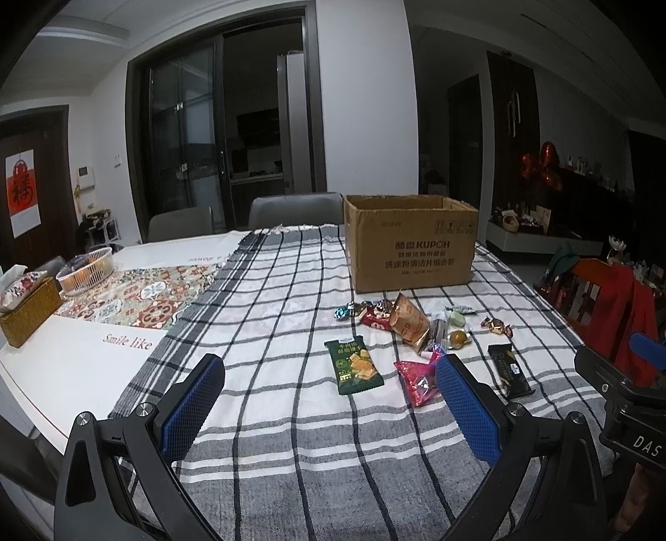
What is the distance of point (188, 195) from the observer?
1.673 m

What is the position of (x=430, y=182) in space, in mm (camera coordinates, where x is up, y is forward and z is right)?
(1499, 3397, 1490)

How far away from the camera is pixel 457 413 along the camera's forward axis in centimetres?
8.1

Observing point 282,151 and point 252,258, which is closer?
point 252,258

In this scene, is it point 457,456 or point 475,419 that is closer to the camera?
point 475,419

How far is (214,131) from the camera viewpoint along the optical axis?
144.4 centimetres

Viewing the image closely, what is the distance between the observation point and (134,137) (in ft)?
4.409

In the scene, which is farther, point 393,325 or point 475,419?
point 393,325

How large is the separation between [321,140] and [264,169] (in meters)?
2.530

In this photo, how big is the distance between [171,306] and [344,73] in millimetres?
1576

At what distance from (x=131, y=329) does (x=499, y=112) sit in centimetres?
308.2

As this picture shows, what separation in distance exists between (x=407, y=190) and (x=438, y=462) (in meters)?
1.611

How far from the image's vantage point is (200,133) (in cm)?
144.8

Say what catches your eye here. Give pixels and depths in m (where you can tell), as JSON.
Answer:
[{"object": "gold foil bag", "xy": [410, 323], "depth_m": 0.311}, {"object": "green cracker packet", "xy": [354, 366], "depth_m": 0.290}, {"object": "open cardboard box", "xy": [412, 244], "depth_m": 0.413}, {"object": "tissue box", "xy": [27, 306]}, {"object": "pink packet", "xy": [416, 381], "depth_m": 0.248}, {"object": "black bar", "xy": [510, 371], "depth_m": 0.248}]

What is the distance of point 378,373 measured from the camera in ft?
0.926

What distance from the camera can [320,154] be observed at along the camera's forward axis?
1.451 metres

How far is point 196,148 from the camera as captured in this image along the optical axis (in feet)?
4.923

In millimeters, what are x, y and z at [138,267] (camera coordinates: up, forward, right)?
(51, 676, -636)
